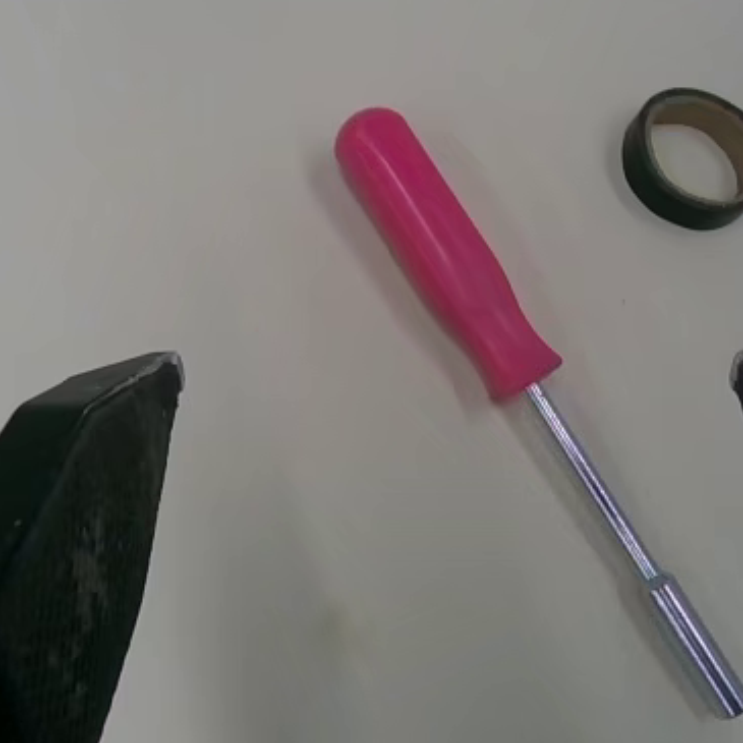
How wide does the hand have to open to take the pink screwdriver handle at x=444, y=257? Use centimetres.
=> About 2.1 centimetres across.
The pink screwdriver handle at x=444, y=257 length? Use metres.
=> About 0.086 metres.
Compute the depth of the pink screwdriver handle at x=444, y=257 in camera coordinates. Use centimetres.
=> The camera is 20.3 centimetres from the pink screwdriver handle at x=444, y=257.
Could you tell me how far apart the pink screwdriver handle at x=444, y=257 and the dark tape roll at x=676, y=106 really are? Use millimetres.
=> Roughly 98 millimetres.
